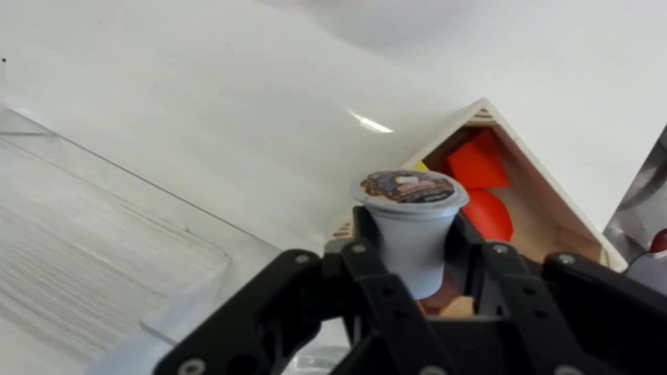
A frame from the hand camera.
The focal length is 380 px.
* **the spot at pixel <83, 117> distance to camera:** 327 mm
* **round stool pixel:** Not in this picture
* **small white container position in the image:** <417, 249>
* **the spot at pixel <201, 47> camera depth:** 307 mm
